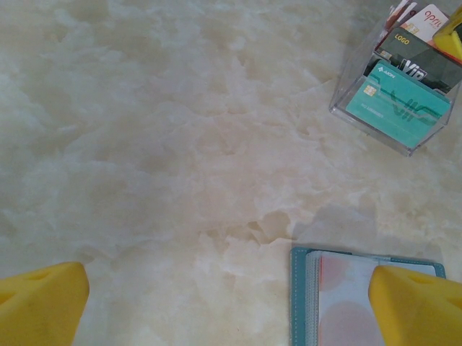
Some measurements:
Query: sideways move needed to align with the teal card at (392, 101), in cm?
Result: Measured left/right from the fingertips, the teal card at (392, 101) sits 16.3 centimeters to the right.
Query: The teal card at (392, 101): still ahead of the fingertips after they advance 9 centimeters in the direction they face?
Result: Yes.
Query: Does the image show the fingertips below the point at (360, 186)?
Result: Yes.
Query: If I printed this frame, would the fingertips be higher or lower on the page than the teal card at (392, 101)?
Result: The fingertips are lower in the frame.
